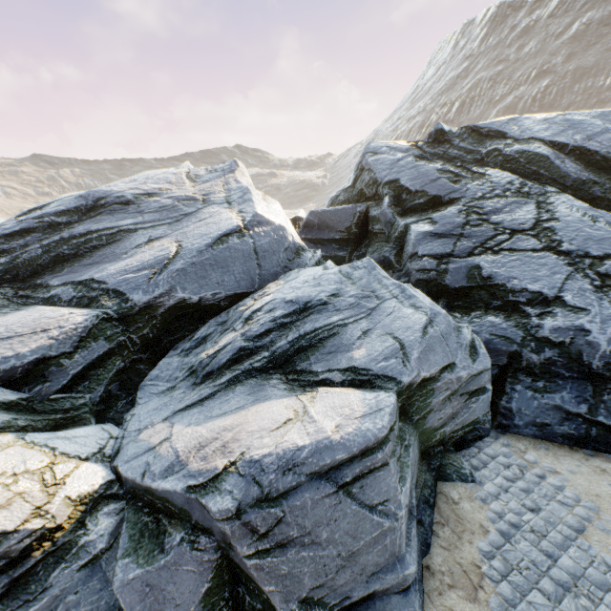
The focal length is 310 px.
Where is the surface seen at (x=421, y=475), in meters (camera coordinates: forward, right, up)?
(5.43, 2.06, -3.03)

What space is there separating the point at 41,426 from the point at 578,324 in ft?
33.9

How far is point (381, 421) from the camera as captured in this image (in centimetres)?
399

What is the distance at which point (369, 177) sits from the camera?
12359 millimetres

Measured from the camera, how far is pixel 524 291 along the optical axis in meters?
6.84

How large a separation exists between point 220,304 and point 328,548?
19.4ft

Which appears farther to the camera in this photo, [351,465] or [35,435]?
[35,435]

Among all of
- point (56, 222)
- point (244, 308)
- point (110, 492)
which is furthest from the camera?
point (56, 222)

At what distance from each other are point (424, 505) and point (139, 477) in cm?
448

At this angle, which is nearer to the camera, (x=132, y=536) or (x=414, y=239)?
(x=132, y=536)

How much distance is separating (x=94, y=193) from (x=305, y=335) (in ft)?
34.3

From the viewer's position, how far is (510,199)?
29.0 ft

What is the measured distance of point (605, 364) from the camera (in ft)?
19.0

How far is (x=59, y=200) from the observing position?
12.1 metres

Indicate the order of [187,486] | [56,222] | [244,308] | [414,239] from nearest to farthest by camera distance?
[187,486]
[244,308]
[414,239]
[56,222]

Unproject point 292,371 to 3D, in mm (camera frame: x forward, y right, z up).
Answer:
(5715, -241, -1241)

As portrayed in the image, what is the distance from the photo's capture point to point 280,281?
860 cm

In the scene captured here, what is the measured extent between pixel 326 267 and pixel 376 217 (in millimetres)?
4295

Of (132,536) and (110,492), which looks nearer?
(132,536)

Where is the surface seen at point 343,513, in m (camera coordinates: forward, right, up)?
(3.75, 0.46, -2.55)

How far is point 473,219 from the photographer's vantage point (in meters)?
8.73

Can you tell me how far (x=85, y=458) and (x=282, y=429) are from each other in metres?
3.43

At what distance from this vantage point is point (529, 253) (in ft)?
23.9
